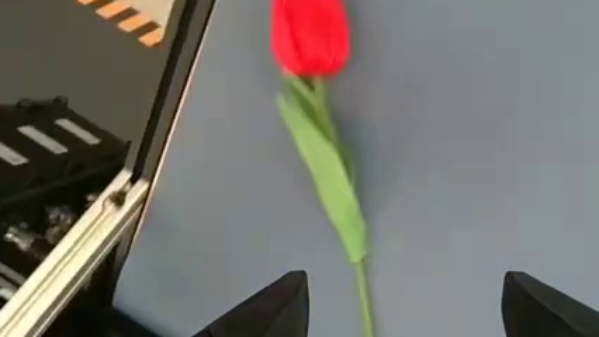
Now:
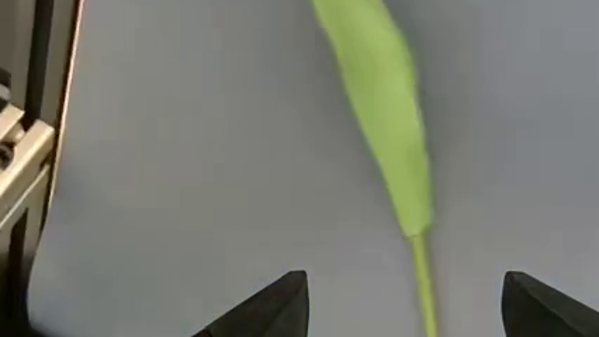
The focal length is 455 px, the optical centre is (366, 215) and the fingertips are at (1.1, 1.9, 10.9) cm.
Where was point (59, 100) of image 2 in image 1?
[156, 166]
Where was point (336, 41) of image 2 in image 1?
[302, 148]
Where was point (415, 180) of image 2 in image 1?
[357, 228]
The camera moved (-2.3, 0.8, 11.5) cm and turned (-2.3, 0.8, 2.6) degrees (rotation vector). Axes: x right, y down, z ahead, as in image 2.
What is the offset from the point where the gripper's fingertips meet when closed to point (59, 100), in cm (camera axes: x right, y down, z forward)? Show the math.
Same point in image 1: (156, 166)
Lens distortion: small
Without the rotation = (156, 166) rotated by (2.3, -0.8, -2.6) degrees = (145, 157)
Shift in x = 145 − 59 = 86 px
Pixels from centre = 145 − 366 = -221 px
Depth = (focal length × move right − pixels from centre × move ahead) / shift = (455 × (-2.3) − (-221) × 11.5) / 86 = (-1046.5 − (-2541.5)) / 86 = 1495 / 86 = 17.4 cm
Right of the camera ≈ -11.9 cm
Down from the camera ≈ -4.5 cm
From the fingertips = (right, down, depth) − fingertips = (-11.9, -4.5, 17.4) − (1.1, 1.9, 10.9) = (-13.0, -6.4, 6.5) cm
Between the fingers? no
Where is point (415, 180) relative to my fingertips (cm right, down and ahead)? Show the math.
Same point in image 1: (357, 228)
Lens distortion: small
Without the rotation = (357, 228) rotated by (2.3, -0.8, -2.6) degrees = (351, 210)
Shift in x = 351 − 415 = -64 px
Pixels from centre = 351 − 366 = -15 px
Depth = (focal length × move right − pixels from centre × move ahead) / shift = (455 × (-2.3) − (-15) × 11.5) / (-64) = (-1046.5 − (-172.5)) / (-64) = -874 / (-64) = 13.7 cm
Right of the camera = (x − centre x) × depth / focal length = (415 − 366) × 13.7 / 455 = 1.5 cm
Down from the camera = (y − centre y) × depth / focal length = (180 − 215) × 13.7 / 455 = -1.1 cm
From the fingertips = (right, down, depth) − fingertips = (1.5, -1.1, 13.7) − (1.1, 1.9, 10.9) = (0.4, -3.0, 2.8) cm
Between the fingers? no
